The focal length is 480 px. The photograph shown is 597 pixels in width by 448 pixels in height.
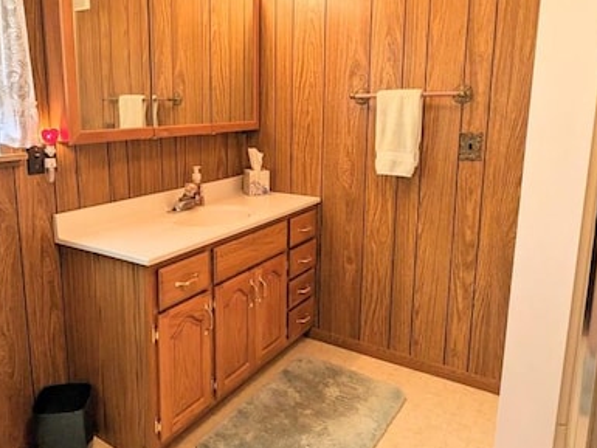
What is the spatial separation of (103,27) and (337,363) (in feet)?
6.57

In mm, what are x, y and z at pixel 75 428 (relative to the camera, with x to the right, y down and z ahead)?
(-824, 751, 1731)

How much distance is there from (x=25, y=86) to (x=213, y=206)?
1148 millimetres

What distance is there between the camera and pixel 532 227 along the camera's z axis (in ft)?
4.30

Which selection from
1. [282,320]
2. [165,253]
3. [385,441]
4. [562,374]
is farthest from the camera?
[282,320]

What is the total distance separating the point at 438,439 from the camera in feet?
7.10

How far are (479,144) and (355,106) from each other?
61cm

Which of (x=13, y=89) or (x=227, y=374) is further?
(x=227, y=374)

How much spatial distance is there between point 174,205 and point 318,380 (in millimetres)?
1116

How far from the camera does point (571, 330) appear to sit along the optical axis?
4.45 feet

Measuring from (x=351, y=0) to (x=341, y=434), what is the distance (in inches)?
79.4

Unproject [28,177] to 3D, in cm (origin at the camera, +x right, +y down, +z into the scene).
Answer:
(-101, -17, 166)

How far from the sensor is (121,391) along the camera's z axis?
181 cm

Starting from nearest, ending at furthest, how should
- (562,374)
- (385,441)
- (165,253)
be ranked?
(562,374)
(165,253)
(385,441)

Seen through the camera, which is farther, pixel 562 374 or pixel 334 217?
pixel 334 217

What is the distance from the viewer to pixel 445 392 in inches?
98.4

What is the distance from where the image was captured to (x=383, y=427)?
219 centimetres

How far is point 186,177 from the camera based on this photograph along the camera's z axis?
2.43 meters

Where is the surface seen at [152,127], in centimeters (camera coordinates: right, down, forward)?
(-66, -43, 207)

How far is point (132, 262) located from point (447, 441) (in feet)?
4.84

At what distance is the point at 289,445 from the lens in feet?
6.60

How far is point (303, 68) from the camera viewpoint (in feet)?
8.60

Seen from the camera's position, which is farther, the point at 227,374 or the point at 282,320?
the point at 282,320
